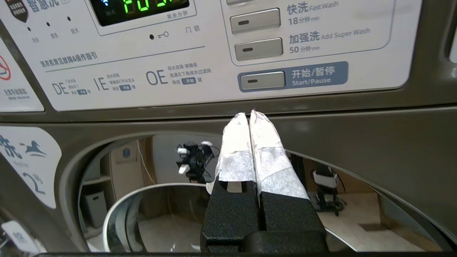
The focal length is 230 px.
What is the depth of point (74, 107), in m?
0.228
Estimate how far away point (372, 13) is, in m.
0.125
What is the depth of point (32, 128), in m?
0.272
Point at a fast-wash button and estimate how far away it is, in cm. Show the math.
Pixel: (272, 79)
Edges: (241, 82), (284, 79)
Apparent size = sqrt((284 - 241)^2 + (82 - 79)^2) = 43 px
Physical size: about 3.0 cm
Depth = focal length * physical size / apparent size = 230 * 3.0 / 43 = 16.0 cm
